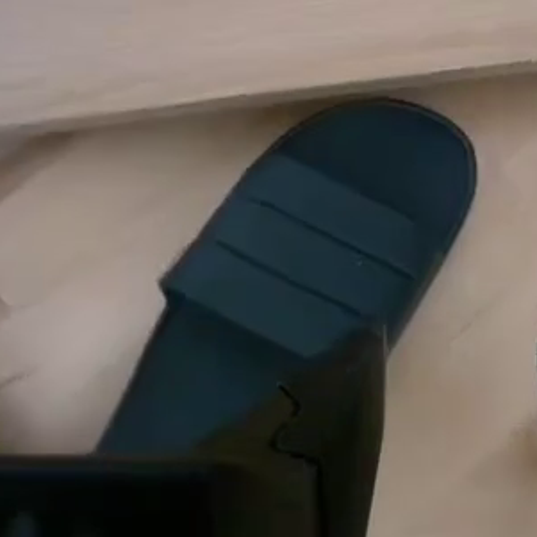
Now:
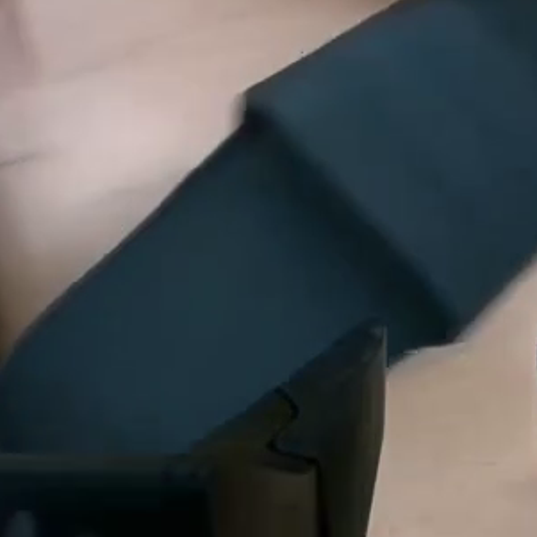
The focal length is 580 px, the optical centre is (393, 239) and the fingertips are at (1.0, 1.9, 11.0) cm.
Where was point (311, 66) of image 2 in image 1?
[202, 244]
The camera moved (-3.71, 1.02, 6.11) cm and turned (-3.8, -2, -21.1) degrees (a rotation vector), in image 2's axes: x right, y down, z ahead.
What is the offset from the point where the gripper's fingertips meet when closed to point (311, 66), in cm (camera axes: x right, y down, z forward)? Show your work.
In image 1: (202, 244)
Lens distortion: small
Without the rotation = (202, 244) rotated by (3.8, 2, 21.1) degrees = (241, 141)
Shift in y = 141 - 66 = 75 px
Pixels from centre = 141 - 239 = -98 px
Depth = (focal length * move down - pixels from centre * move ahead) / shift = (580 * 1.02 - (-98) * 6.11) / 75 = (591.6 - (-598.78)) / 75 = 1190.38 / 75 = 15.9 cm
Right of the camera = (x - centre x) * depth / focal length = (311 - 393) * 15.9 / 580 = -2.2 cm
Down from the camera = (y - centre y) * depth / focal length = (66 - 239) * 15.9 / 580 = -4.7 cm
Offset = (right, down, depth) - fingertips = (-2.2, -4.7, 15.9) - (1.0, 1.9, 11.0) = (-3.2, -6.6, 4.9) cm
Between the fingers? no
